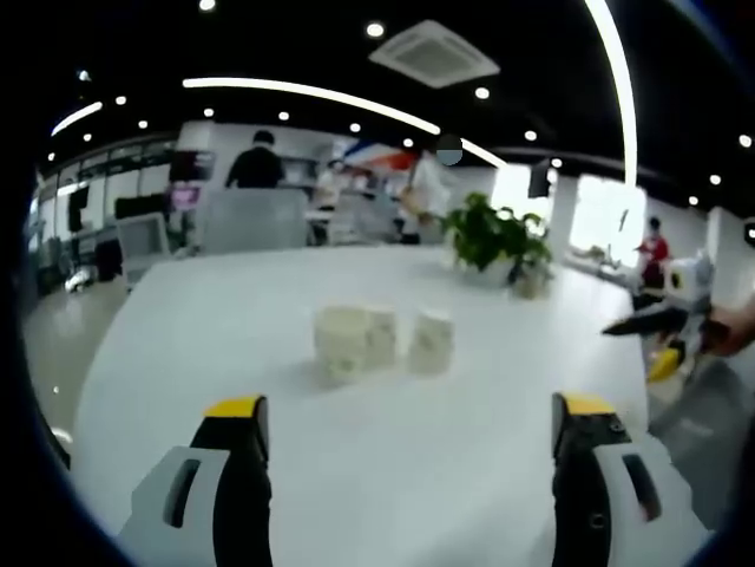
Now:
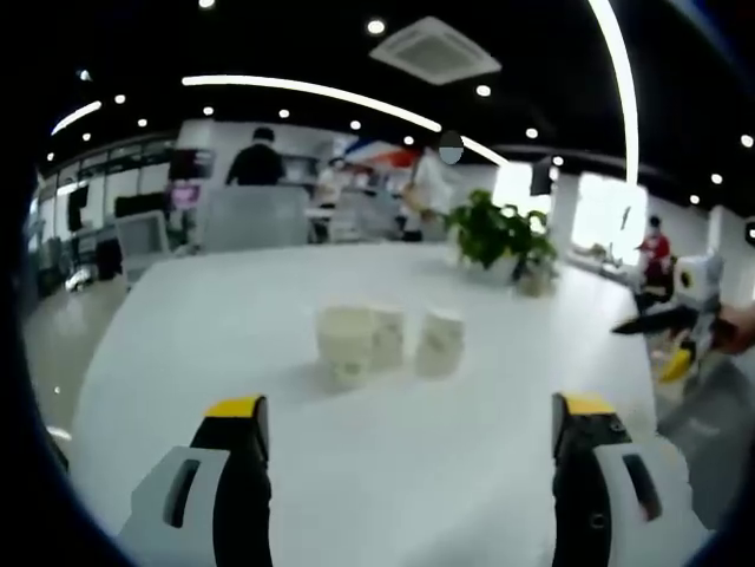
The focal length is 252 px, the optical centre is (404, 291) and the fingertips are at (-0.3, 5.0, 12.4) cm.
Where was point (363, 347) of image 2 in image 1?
[357, 346]
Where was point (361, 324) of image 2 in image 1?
[356, 323]
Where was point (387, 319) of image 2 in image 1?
[381, 319]
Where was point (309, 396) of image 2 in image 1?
[307, 392]
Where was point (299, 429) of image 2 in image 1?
[296, 423]
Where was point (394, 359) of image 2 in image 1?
[387, 358]
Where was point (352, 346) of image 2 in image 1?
[346, 344]
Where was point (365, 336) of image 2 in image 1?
[358, 335]
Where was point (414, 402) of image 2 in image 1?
[406, 398]
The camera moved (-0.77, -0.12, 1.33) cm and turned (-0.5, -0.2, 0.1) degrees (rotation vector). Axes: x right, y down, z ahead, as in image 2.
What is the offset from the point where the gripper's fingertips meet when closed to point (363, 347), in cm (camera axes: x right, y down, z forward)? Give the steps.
Match in image 1: (357, 346)
Lens distortion: small
Without the rotation = (357, 346) rotated by (0.5, 0.2, -0.1) degrees = (358, 344)
Disparity in x = 358 - 363 = -5 px, too small to triangulate
Depth by eye ≈ 25.4 cm
Right of the camera ≈ -4.2 cm
Down from the camera ≈ 5.9 cm
From the fingertips = (right, down, depth) - fingertips = (-4.2, 5.9, 25.4) - (-0.3, 5.0, 12.4) = (-3.9, 0.9, 13.0) cm
Is that point where the fingertips would close? no
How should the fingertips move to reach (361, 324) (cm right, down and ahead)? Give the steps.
Match in image 1: (356, 323)
Lens distortion: small
Without the rotation = (356, 323) rotated by (0.5, 0.2, -0.1) degrees = (357, 321)
Disparity in x = 357 - 361 = -4 px, too small to triangulate
Depth by eye ≈ 27.4 cm
Right of the camera = (x - centre x) · depth / focal length = (361 - 404) · 27.4 / 252 = -4.7 cm
Down from the camera = (y - centre y) · depth / focal length = (324 - 291) · 27.4 / 252 = 3.6 cm
From the fingertips = (right, down, depth) - fingertips = (-4.7, 3.6, 27.4) - (-0.3, 5.0, 12.4) = (-4.4, -1.4, 15.0) cm
Is that point where the fingertips would close? no
